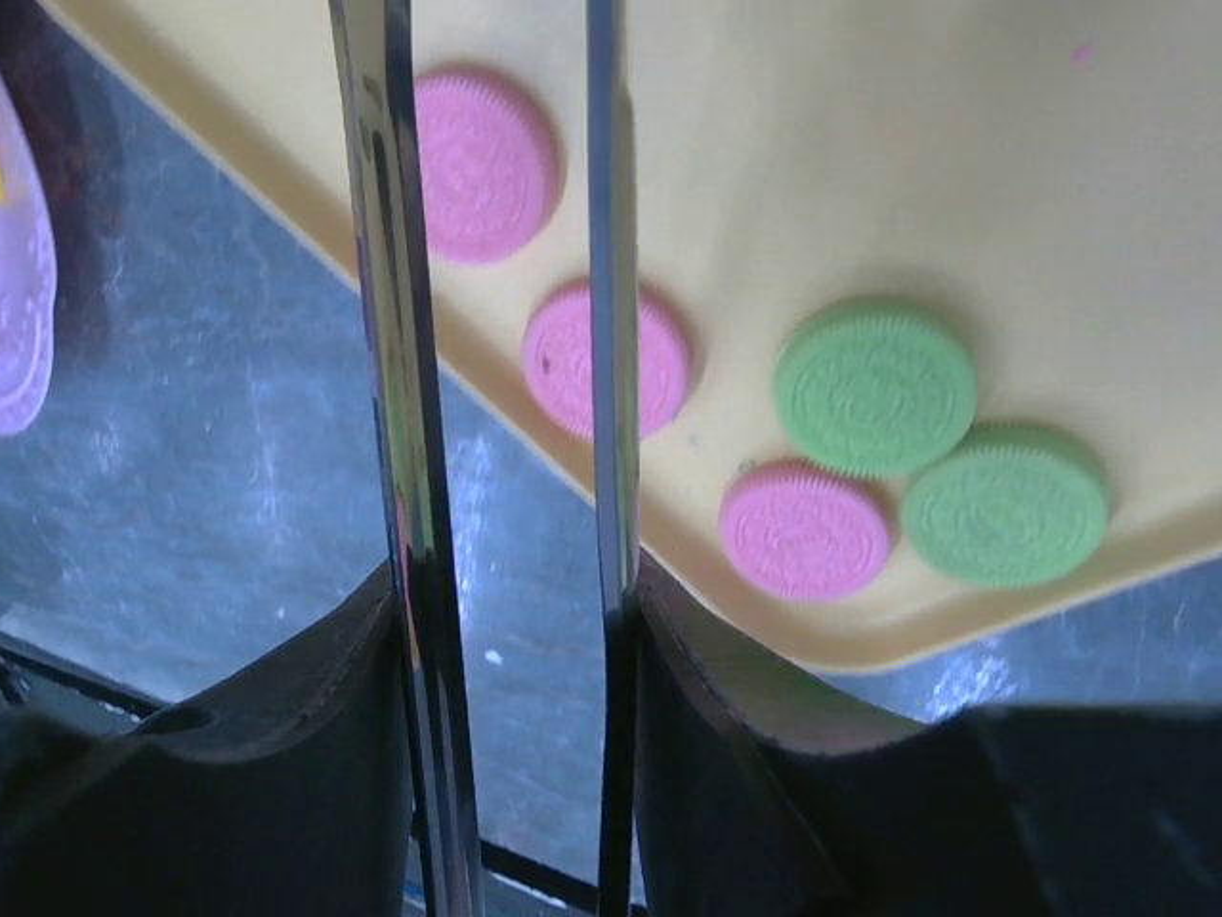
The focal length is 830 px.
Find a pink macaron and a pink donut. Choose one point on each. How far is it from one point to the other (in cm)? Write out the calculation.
Pink macaron: at (485, 142), depth ≈ 18.6 cm
Pink donut: at (800, 520), depth ≈ 21.9 cm
Gap in the image plane ≈ 12.1 cm
Depth gap = 21.9 − 18.6 = 3.3 cm
Distance = √(gap in the image plane² + depth gap²) = √(12.1² + 3.3²) = 12.5 cm
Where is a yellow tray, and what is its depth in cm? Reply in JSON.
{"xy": [1049, 163], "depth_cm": 15.7}
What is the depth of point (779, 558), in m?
0.229
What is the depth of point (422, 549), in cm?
10.5
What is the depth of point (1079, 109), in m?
0.151
